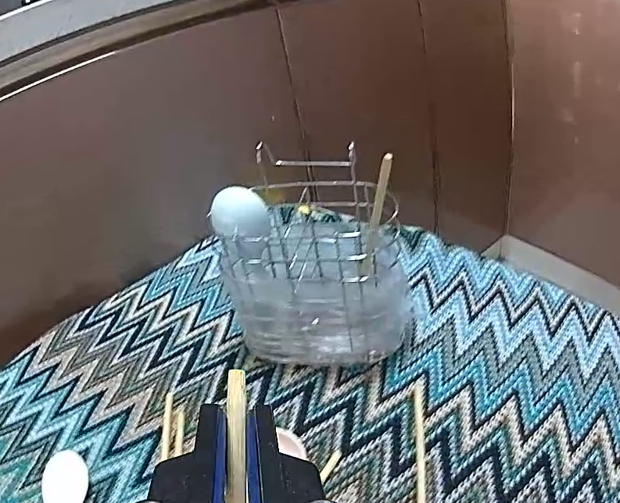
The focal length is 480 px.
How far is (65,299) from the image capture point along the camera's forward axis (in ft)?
1.675

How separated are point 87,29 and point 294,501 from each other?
19.35 inches

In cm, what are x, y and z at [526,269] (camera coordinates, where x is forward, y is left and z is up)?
(117.4, -56.9, -3.5)

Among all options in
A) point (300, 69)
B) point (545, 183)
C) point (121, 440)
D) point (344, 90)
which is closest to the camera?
point (121, 440)

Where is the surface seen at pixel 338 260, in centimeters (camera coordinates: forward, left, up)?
(33.7, -2.0, -0.6)

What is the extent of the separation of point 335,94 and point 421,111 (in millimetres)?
209

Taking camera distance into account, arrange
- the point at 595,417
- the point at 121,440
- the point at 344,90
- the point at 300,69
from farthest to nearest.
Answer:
the point at 344,90 > the point at 300,69 > the point at 121,440 > the point at 595,417

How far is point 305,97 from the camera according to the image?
0.636 meters

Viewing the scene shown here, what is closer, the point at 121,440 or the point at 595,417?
the point at 595,417

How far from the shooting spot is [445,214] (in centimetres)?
96.6

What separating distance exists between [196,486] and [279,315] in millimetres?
293

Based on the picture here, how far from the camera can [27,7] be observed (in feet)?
1.212

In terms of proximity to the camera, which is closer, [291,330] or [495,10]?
[291,330]

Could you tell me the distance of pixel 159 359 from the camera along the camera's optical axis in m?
0.431

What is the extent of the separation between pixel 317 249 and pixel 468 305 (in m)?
0.187

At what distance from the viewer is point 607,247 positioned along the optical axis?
952mm

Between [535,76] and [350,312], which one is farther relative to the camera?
[535,76]

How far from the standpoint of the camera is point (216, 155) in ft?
1.900

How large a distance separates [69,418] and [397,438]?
28.4cm

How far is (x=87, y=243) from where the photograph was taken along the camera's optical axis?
50.7 centimetres

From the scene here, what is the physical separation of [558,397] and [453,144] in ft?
2.150

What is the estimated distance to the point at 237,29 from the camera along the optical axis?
21.06 inches

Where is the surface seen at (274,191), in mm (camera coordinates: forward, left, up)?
(656, 48, 82)
